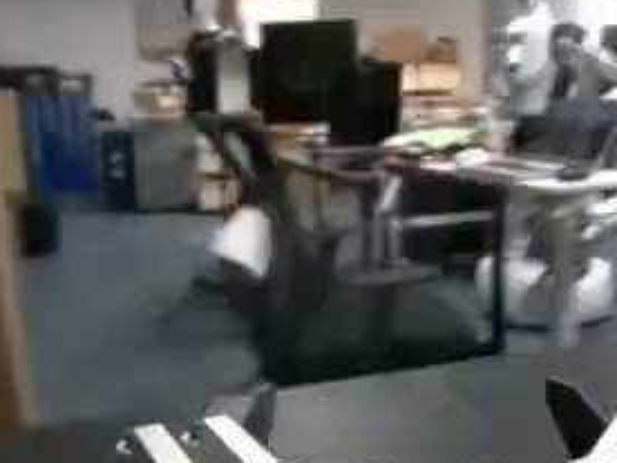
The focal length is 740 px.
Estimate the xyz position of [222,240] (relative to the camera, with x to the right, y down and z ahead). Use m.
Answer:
(-0.418, 0.044, 3.737)

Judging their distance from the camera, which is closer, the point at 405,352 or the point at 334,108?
the point at 405,352

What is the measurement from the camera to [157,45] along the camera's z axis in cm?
674.1

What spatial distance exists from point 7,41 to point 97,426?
6809 mm

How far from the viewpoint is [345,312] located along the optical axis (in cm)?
170.9

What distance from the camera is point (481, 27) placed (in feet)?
21.506

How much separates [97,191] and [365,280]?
18.481ft

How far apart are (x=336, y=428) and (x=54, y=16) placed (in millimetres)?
6809

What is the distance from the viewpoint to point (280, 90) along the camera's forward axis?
99.39 inches

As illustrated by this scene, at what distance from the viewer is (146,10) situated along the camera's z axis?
668.7 centimetres

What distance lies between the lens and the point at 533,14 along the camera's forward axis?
3.212 metres

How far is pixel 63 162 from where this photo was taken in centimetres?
687.0

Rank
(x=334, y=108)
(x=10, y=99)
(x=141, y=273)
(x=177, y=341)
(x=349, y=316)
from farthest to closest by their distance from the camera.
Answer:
(x=10, y=99) → (x=141, y=273) → (x=177, y=341) → (x=334, y=108) → (x=349, y=316)

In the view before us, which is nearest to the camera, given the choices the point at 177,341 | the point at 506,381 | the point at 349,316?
the point at 506,381

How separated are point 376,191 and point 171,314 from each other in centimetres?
161.9

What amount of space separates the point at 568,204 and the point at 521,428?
1378 millimetres

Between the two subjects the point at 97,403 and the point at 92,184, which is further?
the point at 92,184

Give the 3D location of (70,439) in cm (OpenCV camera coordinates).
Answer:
(-17.8, 15.7, 57.9)

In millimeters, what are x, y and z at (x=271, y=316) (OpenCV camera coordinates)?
(-87, 211, 1852)

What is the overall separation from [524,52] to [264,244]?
1567mm

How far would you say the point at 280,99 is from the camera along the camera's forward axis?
2531 mm

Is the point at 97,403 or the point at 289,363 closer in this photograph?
the point at 289,363

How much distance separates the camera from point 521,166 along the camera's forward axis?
2.035 meters
